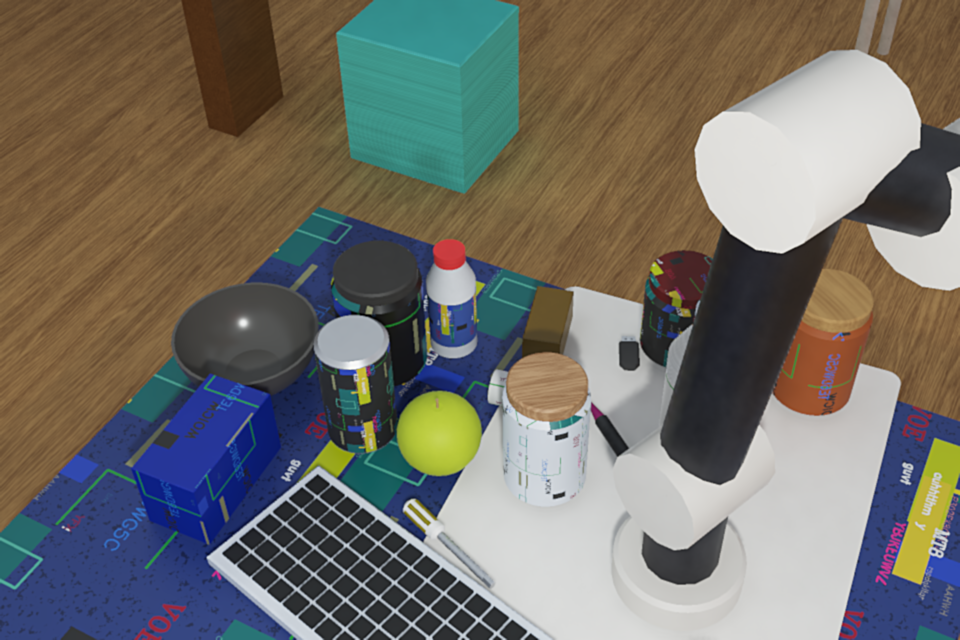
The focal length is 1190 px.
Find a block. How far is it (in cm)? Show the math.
Pixel: (548, 322)
Endpoints: (528, 319), (569, 329)
Size in pixels = √((569 − 528)² + (329 − 319)²) = 42 px
Physical size ≈ 4.2 cm
Depth = focal length × physical size / size in pixels = 1190 × 4.2 / 42 = 119.0 cm
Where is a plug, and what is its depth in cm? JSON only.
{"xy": [629, 353], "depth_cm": 117.9}
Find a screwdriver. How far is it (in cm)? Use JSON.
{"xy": [439, 534], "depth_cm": 102.6}
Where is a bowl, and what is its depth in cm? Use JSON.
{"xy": [247, 336], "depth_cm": 120.9}
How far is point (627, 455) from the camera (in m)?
0.88
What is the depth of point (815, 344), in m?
1.06
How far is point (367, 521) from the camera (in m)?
1.03
